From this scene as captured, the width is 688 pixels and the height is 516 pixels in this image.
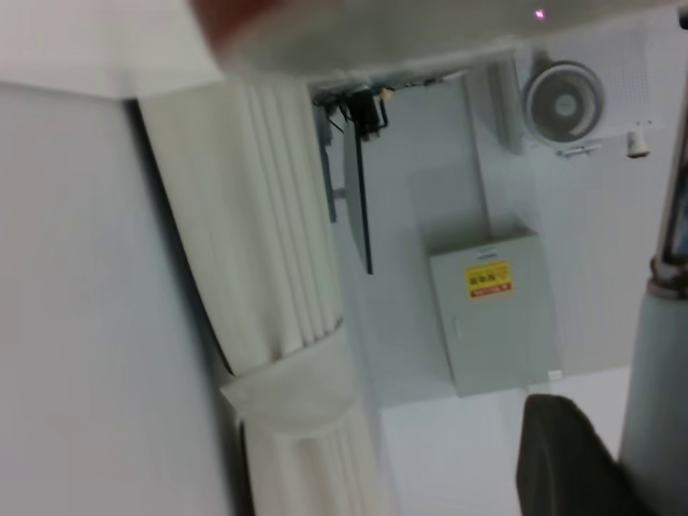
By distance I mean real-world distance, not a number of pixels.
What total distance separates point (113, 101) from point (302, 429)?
416 millimetres

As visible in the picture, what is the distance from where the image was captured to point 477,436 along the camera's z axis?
122.78 inches

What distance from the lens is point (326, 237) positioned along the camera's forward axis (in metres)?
0.792

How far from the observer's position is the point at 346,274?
9.806 ft

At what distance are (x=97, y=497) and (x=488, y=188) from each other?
8.472 feet

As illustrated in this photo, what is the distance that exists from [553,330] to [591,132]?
892 millimetres

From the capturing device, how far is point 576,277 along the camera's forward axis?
2939mm

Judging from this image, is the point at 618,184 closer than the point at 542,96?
No

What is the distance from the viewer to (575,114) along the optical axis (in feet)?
8.532

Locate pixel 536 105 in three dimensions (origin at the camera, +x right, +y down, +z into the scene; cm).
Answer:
(77.6, -62.0, 257.9)

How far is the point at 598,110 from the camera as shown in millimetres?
2546

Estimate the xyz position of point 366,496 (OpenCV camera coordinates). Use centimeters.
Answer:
(3.4, 28.9, 81.6)

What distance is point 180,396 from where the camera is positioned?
69.1cm

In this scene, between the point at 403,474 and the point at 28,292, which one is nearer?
the point at 28,292

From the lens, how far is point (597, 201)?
2867 mm

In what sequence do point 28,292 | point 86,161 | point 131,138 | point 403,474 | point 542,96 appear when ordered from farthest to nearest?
point 403,474 > point 542,96 > point 131,138 > point 86,161 > point 28,292

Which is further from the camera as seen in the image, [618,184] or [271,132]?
[618,184]

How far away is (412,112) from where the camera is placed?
2831 millimetres

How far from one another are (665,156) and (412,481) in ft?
6.146

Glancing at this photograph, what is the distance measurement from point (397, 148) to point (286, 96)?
2.173 metres

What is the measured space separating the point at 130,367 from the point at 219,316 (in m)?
0.170

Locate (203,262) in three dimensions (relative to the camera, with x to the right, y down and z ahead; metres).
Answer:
(-0.152, -0.001, 0.736)

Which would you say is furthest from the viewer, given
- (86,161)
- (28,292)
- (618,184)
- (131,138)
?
(618,184)
